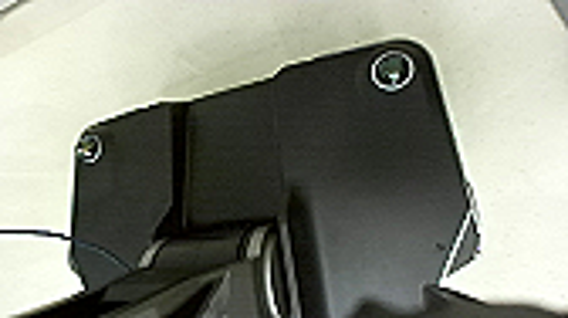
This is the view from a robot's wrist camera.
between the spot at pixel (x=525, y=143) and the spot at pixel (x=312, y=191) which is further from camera the spot at pixel (x=525, y=143)
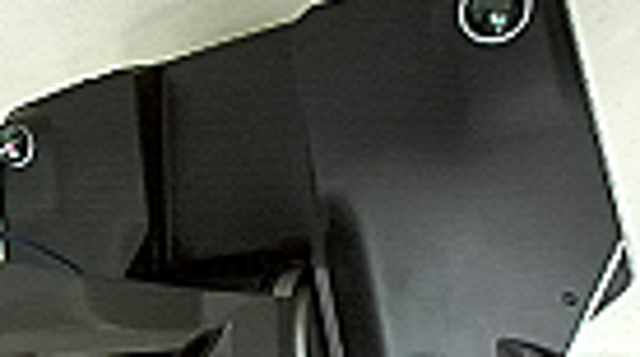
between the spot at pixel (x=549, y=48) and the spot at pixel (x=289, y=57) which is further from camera the spot at pixel (x=289, y=57)
